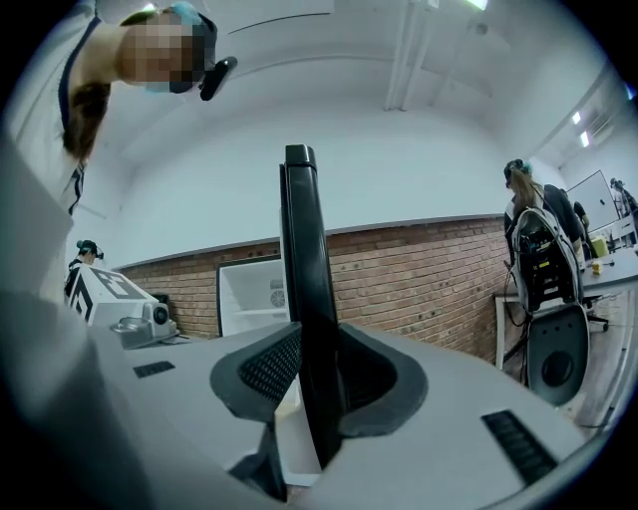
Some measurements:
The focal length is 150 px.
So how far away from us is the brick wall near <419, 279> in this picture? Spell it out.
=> Thirty-seven inches
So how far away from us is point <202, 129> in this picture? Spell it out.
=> Fifty-two inches
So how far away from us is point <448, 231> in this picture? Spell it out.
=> Thirty-nine inches
